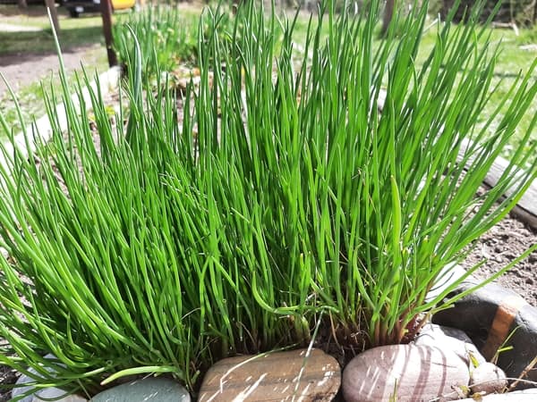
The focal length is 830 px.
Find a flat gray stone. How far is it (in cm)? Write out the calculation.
Pixel: (449, 341)
Edges: (421, 330), (485, 360)
Span in pixels = √((485 − 421)² + (360 − 330)²) = 71 px
Real span ≈ 8.4 cm
Distance from the camera = focal length × real span ÷ span in pixels = 830 × 8.4 ÷ 71 = 98.2 cm
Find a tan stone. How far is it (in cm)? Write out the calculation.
Pixel: (488, 379)
Edges: (470, 379), (507, 379)
Span in pixels = 507 − 470 = 37 px
Real span ≈ 4.1 cm
Distance from the camera = focal length × real span ÷ span in pixels = 830 × 4.1 ÷ 37 = 92.0 cm
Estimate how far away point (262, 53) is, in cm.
86.6
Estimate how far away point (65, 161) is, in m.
0.859
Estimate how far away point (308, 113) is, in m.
0.884
